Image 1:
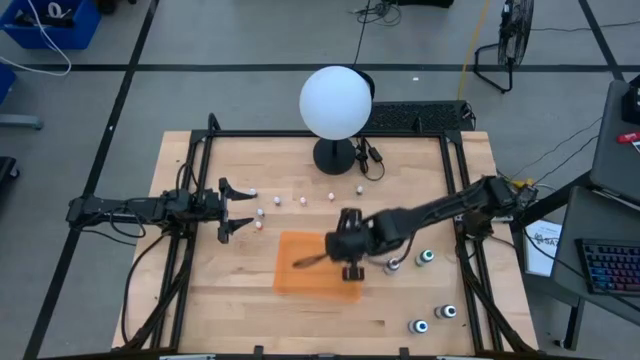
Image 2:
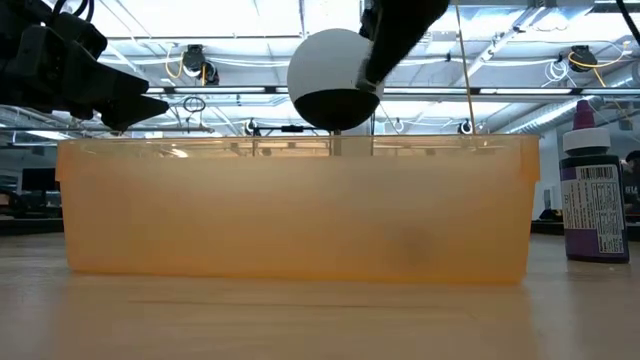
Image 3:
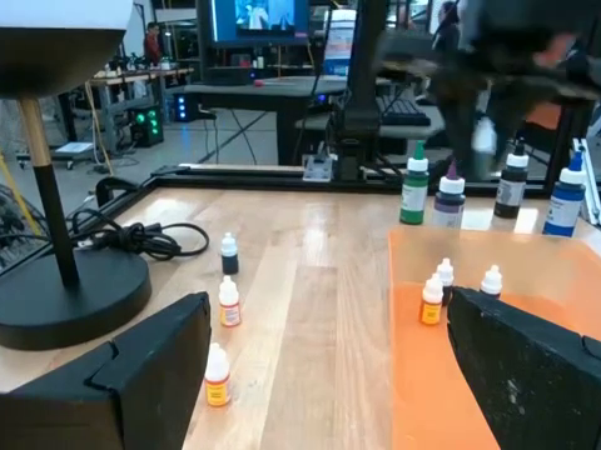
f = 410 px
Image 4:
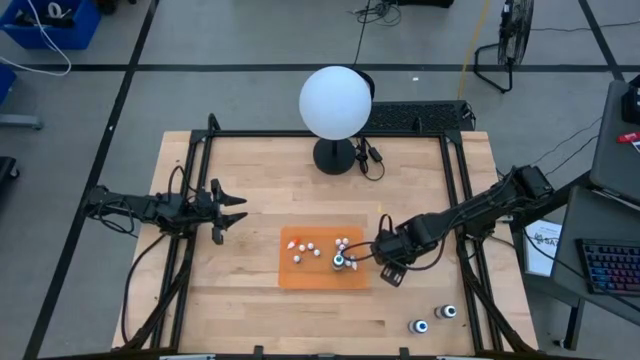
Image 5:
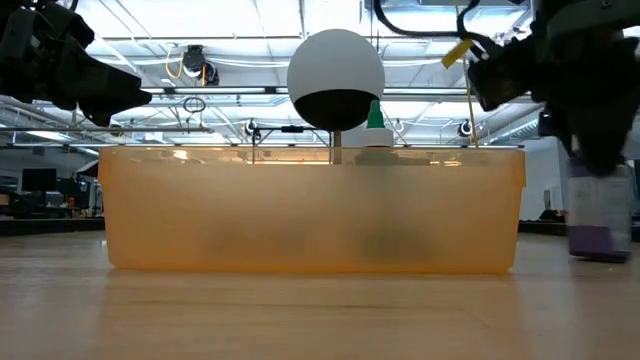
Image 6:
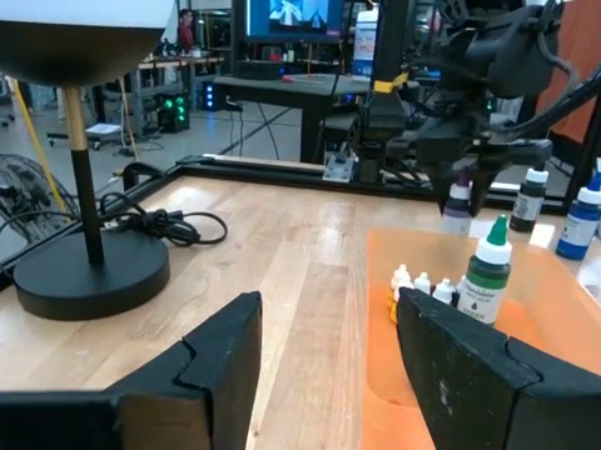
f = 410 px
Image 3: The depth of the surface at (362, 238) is 56 cm.
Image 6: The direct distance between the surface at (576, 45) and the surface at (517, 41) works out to 402 cm.
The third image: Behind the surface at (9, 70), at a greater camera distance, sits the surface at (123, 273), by 14 cm.
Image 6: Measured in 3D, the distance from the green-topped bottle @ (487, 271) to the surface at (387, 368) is 11 cm.
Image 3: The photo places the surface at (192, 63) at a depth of 428 cm.
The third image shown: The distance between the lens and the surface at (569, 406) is 7 cm.
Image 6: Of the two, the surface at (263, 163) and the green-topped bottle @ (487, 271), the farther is the surface at (263, 163).
